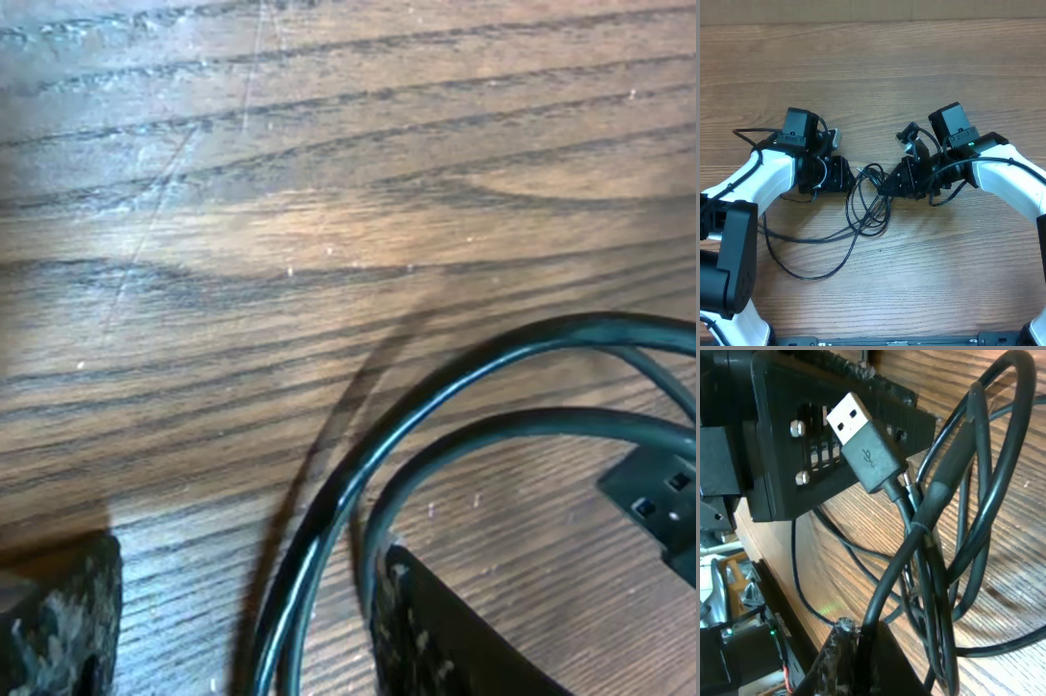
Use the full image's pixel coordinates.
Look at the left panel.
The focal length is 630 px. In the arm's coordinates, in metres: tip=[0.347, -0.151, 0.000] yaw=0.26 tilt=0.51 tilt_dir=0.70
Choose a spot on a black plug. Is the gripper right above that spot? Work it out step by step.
Black plug: pixel (689, 513)
Spot straight below the gripper: (220, 537)
Offset right in the image ≈ 0.094 m
Offset up in the image ≈ -0.006 m (measured in the arm's xy plane; from this camera angle, the point appears above the landing spot)
Image right, in the arm's axes = (cos(yaw), sin(yaw)) = (cos(0.26), sin(0.26)) = (0.966, 0.257)
Image up, in the arm's axes = (-sin(yaw), cos(yaw)) = (-0.257, 0.966)
Move = offset right × image right + offset up × image up = 0.094 × (0.966, 0.257) + (-0.006) × (-0.257, 0.966) = (0.092, 0.018) m
New position = tip + move = (0.347, -0.151) + (0.092, 0.018) = (0.439, -0.133) m
Length of the move = √(0.092² + 0.018²) = 0.094 m
Lined up (within 0.02 m)? 0.094 ≥ 0.02, so no
